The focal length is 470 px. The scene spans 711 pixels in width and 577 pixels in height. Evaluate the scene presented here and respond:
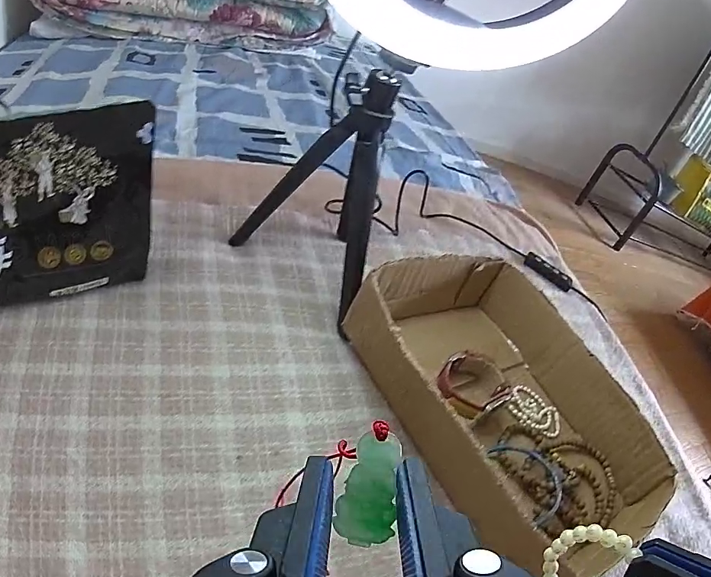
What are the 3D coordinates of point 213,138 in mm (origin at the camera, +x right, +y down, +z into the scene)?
(-187, -204, 587)

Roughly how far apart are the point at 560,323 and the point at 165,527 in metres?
0.346

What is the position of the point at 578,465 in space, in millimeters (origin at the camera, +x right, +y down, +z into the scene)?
(180, 137, 327)

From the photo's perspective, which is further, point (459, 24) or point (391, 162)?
point (391, 162)

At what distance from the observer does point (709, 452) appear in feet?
3.242

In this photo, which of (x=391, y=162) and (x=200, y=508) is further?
(x=391, y=162)

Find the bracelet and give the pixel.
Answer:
(585, 543)

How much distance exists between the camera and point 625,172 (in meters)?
1.797

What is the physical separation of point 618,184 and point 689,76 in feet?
2.418

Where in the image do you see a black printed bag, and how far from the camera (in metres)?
[1, 223], 0.245 metres

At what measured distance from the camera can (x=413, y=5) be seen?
0.249 m

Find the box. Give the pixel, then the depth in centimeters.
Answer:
[563, 361], 38.4 centimeters

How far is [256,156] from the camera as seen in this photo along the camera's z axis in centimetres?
57.8

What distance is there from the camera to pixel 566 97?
5.847 ft

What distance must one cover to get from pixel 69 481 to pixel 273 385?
151 millimetres

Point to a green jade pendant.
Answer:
[371,501]

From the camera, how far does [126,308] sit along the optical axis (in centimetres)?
31.9

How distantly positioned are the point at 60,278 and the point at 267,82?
65.3 centimetres

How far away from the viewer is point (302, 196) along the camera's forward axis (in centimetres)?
50.6

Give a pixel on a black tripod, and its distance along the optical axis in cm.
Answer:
[360,177], 33.9 cm

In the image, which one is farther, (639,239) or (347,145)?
(639,239)

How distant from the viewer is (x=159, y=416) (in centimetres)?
26.5
